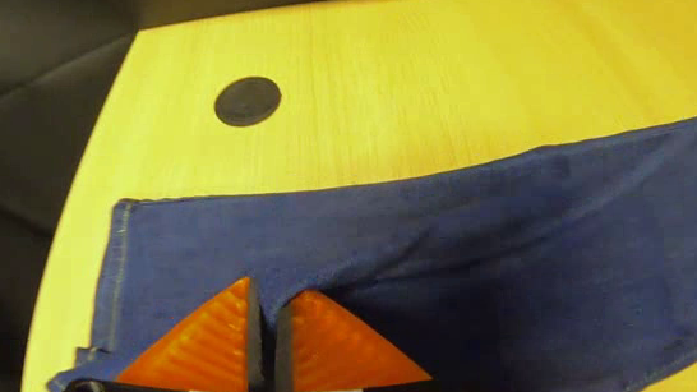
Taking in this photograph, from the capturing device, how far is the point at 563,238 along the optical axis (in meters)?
0.206

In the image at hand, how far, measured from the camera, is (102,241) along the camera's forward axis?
0.238 metres

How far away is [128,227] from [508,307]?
227mm

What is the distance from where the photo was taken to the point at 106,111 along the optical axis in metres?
0.307

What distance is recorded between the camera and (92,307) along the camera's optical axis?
20.9 cm

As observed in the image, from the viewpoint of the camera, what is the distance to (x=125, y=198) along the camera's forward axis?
25.7 centimetres

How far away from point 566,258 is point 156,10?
1.356 ft

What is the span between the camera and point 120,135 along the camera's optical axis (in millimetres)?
291

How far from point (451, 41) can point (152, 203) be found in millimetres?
281

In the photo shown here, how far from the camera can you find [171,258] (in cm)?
22.0

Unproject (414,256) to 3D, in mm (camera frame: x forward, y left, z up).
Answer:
(207, -34, -36)

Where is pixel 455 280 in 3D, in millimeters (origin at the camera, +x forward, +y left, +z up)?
(202, -55, -50)

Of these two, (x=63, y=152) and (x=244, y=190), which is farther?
(x=63, y=152)

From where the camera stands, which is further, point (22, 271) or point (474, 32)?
point (22, 271)

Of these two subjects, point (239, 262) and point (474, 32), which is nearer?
point (239, 262)

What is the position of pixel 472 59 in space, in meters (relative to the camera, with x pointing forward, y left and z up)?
(0.312, -0.108, 0.122)

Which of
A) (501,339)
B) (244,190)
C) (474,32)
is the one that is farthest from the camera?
(474,32)

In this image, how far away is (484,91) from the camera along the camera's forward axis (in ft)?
0.962

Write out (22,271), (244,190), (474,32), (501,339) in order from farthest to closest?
(22,271) > (474,32) > (244,190) > (501,339)

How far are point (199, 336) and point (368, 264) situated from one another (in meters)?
0.107

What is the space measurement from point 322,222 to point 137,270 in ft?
0.374

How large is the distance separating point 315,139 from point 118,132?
0.167m

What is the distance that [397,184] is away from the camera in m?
0.233
